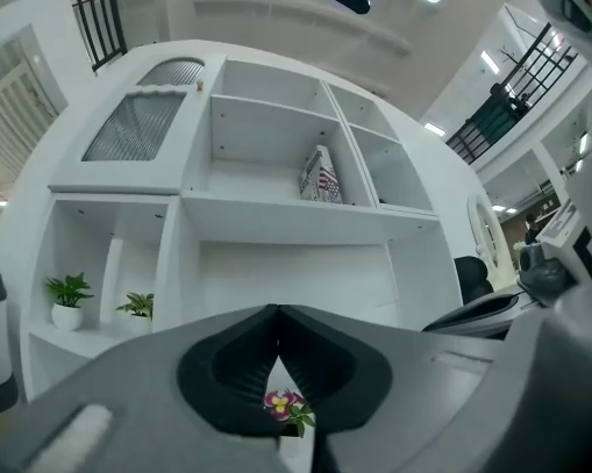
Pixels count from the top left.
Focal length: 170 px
Of pixel x=287, y=274 and pixel x=350, y=85, the more distant from the viewpoint is pixel x=350, y=85.
The distance from the camera to pixel x=204, y=314 comes out to 45cm.
The vector from pixel x=204, y=314 to pixel x=350, y=85 has a length of 161cm.
Of the pair pixel x=125, y=260 and pixel x=180, y=250, the one farther out is pixel x=125, y=260.
The picture puts pixel x=265, y=167 at a depth of 62cm.
Looking through the camera, pixel x=178, y=256 is about 25cm away.
